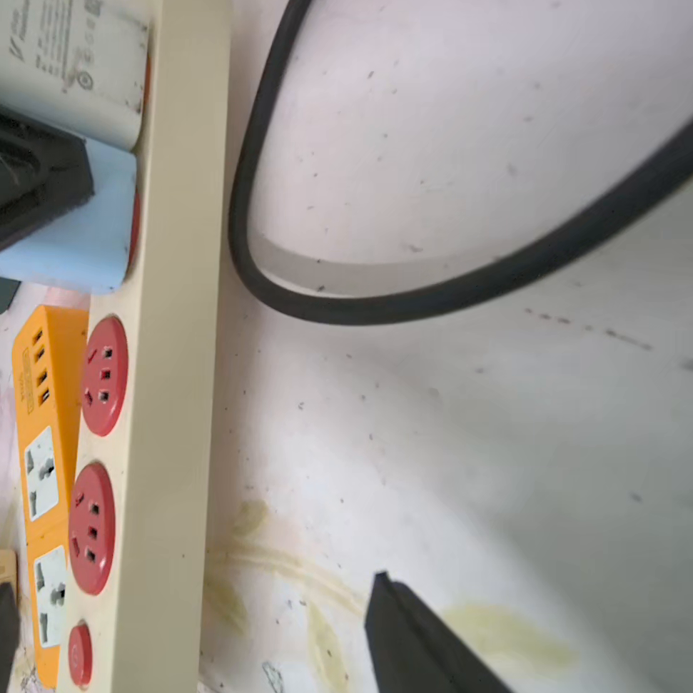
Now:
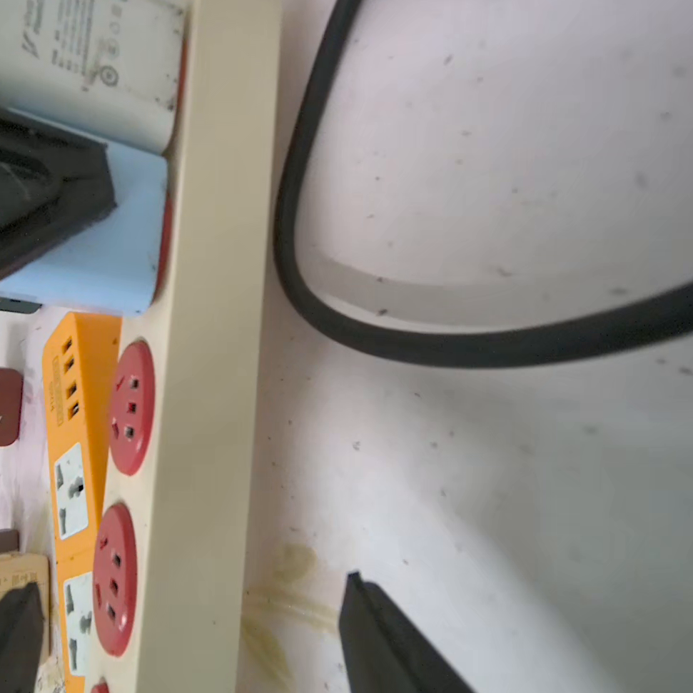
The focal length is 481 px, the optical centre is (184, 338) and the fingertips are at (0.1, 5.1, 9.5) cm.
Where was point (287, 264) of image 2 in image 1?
[240, 249]
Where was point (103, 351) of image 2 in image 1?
[72, 340]
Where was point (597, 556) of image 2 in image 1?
[487, 472]
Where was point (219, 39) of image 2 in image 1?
[178, 53]
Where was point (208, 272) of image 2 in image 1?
[170, 253]
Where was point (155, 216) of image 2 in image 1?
[127, 204]
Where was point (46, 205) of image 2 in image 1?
[35, 190]
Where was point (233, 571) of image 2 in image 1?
[198, 524]
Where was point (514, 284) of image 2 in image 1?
[422, 258]
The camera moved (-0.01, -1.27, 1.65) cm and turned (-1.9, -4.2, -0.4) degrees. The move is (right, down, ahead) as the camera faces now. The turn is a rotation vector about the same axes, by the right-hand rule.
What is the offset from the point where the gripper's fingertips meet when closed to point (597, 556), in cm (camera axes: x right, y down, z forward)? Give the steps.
Same point in image 1: (487, 472)
Lens distortion: small
Without the rotation = (487, 472) rotated by (1.9, 4.2, 0.4) degrees = (535, 464)
Disparity in y = 464 − 556 = -92 px
Pixels from centre = 464 − 338 = 126 px
Depth = (focal length × move down − pixels from centre × move ahead) ÷ disparity = (481 × (-1.27) − 126 × 1.65) ÷ (-92) = (-610.87 − 207.9) ÷ (-92) = -818.77 ÷ (-92) = 8.9 cm
Right of the camera ≈ 7.7 cm
Down from the camera ≈ 3.8 cm
Offset = (right, down, depth) − fingertips = (7.7, 3.8, 8.9) − (0.1, 5.1, 9.5) = (7.6, -1.3, -0.6) cm
Between the fingers? no
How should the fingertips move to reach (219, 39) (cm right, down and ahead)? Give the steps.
Same point in image 1: (178, 53)
Lens distortion: small, but non-square pixels can throw off triangulation
Estimated depth ≈ 13.6 cm
Right of the camera ≈ 1.0 cm
Down from the camera ≈ -7.9 cm
Offset = (right, down, depth) − fingertips = (1.0, -7.9, 13.6) − (0.1, 5.1, 9.5) = (0.9, -13.0, 4.1) cm
Between the fingers? no
